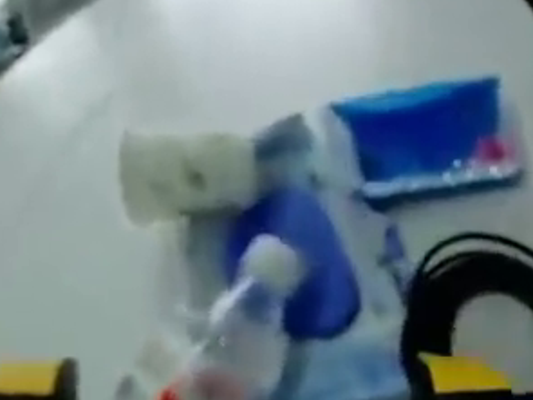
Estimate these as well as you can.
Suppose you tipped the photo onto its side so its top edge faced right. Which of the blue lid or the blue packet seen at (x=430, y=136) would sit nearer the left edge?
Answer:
the blue lid
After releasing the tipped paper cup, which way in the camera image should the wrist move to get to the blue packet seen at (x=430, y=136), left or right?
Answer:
right
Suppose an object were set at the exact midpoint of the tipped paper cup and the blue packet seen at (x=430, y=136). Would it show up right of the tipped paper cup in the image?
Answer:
yes
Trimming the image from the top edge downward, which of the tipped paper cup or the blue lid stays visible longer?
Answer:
the blue lid
